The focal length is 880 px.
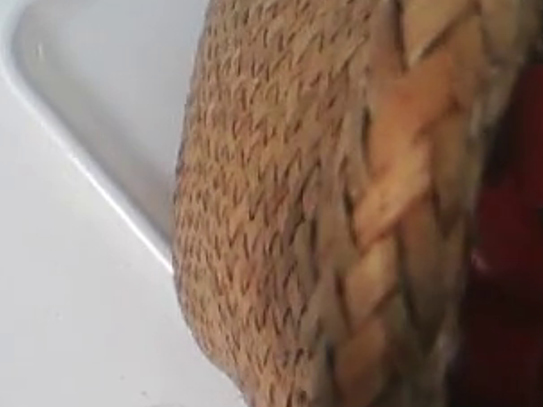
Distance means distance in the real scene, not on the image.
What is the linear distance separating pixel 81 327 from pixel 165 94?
0.343ft

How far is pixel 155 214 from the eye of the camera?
350 millimetres

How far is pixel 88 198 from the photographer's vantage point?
34.8 cm

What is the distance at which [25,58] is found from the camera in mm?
357

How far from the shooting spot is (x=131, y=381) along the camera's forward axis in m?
0.332

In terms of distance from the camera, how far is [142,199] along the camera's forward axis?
1.150ft

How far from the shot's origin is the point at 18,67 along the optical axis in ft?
1.166

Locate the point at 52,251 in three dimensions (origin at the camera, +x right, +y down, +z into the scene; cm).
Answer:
(-8.5, 1.9, 33.8)

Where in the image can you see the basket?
[312,169]

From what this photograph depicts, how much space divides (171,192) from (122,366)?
0.073 m

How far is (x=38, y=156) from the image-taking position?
34.7cm

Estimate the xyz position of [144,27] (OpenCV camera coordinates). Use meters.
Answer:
(-0.054, -0.075, 0.376)

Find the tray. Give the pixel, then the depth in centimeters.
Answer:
(97, 60), 36.5 centimeters

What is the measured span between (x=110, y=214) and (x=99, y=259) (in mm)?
19

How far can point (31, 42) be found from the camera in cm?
36.0
